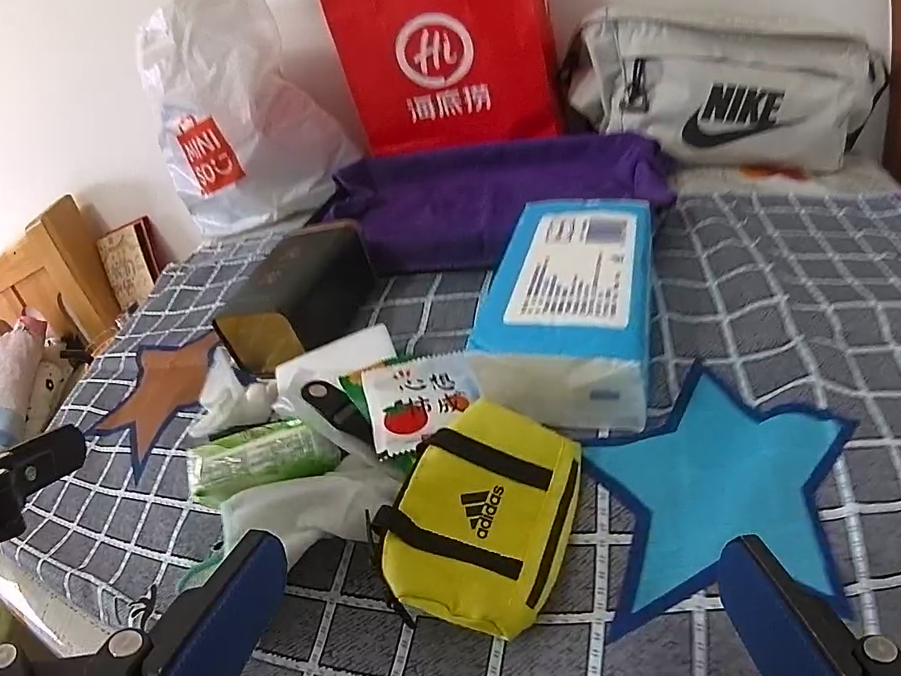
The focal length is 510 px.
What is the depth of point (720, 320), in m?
0.317
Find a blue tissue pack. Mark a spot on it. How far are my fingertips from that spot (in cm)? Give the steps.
Where the fingertips would meet: pixel (507, 531), depth ≈ 12.9 cm
Blue tissue pack: pixel (558, 340), depth ≈ 24.7 cm
Ahead = object depth − fingertip depth = 24.7 − 12.9 = 11.8 cm
Right of the fingertips ≈ 2.6 cm
Down from the fingertips ≈ -6.1 cm
Distance = √(ahead² + right² + down²) = √(11.8² + 2.6² + (-6.1)²) = 13.5 cm
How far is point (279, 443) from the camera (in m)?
0.230
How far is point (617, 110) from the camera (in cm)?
48.3
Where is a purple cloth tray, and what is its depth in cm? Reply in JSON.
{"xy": [443, 209], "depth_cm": 48.8}
